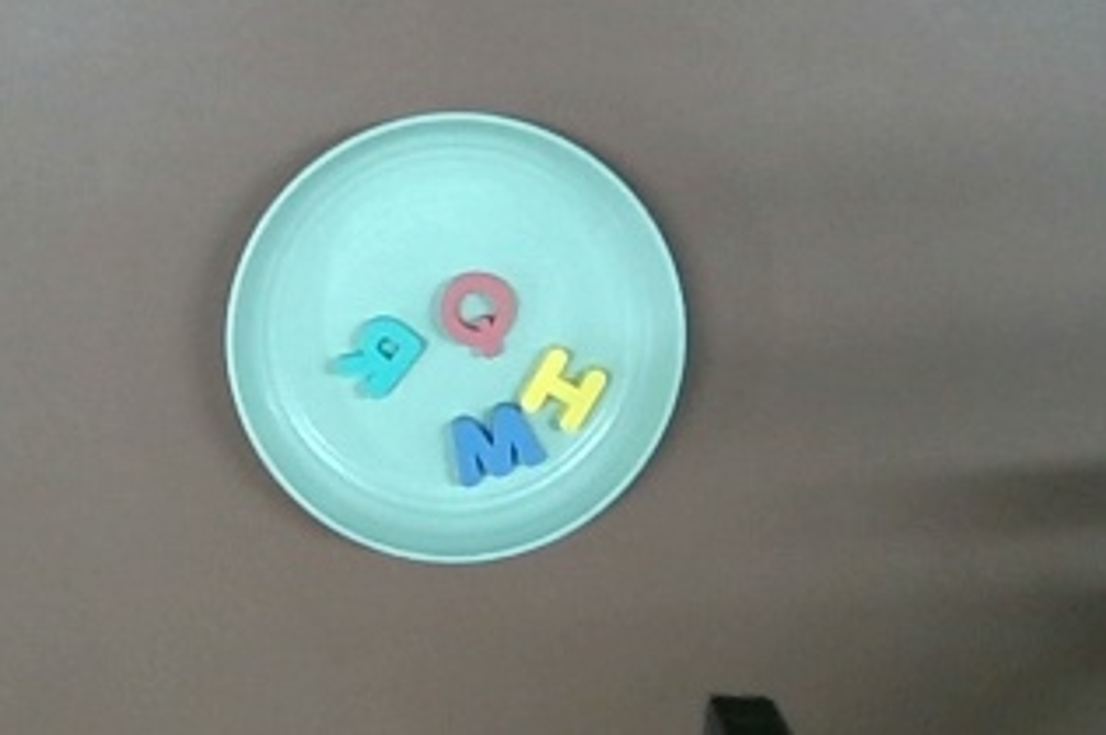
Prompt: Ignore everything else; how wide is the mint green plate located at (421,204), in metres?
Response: around 0.200m

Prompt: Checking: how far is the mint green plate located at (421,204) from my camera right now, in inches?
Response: around 23.6in

